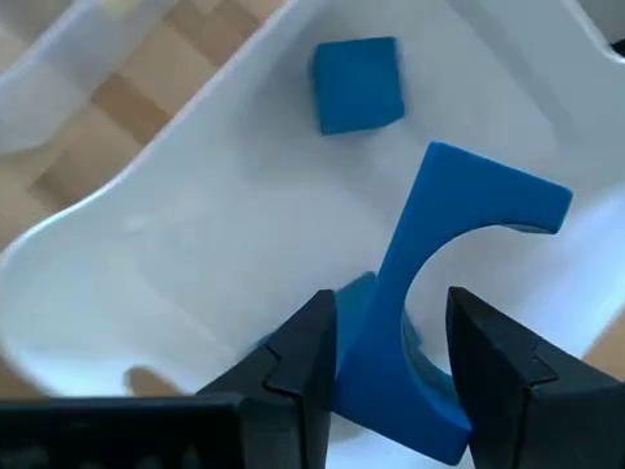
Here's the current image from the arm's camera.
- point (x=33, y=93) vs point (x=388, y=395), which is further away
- point (x=33, y=93)
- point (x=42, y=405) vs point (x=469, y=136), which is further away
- point (x=469, y=136)
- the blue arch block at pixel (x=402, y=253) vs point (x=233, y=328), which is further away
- point (x=233, y=328)
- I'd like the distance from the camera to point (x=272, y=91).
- about 7.1 in
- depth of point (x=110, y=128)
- about 6.9 in
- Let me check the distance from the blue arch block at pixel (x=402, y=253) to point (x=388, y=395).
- about 1.2 in
